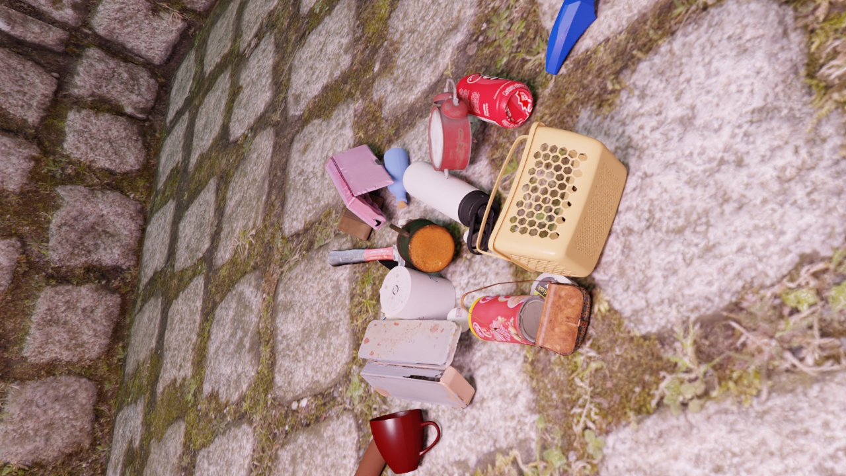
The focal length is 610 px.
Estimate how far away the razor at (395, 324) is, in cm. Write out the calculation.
Edge pixels: (386, 318), (392, 365)
Actual span parallel to the image plane ≈ 8.7 cm
Apparent span = √((392 − 386)² + (365 − 318)²) = 47 px
Distance = focal length × actual span / apparent span = 610 × 8.7 / 47 = 112.9 cm
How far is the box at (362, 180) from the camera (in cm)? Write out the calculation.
Edge pixels: (338, 153), (379, 228)
Actual span parallel to the image plane ≈ 17.6 cm
Apparent span = √((379 − 338)² + (228 − 153)²) = 85 px
Distance = focal length × actual span / apparent span = 610 × 17.6 / 85 = 126.3 cm
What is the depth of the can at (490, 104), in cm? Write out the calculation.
Edge pixels: (456, 92), (533, 107)
Actual span parallel to the image plane ≈ 13.1 cm
Apparent span = √((533 − 456)² + (107 − 92)²) = 78 px
Distance = focal length × actual span / apparent span = 610 × 13.1 / 78 = 102.4 cm
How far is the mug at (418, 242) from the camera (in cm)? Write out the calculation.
Edge pixels: (395, 244), (455, 244)
Actual span parallel to the image plane ≈ 10.0 cm
Apparent span = 455 − 395 = 60 px
Distance = focal length × actual span / apparent span = 610 × 10.0 / 60 = 101.7 cm
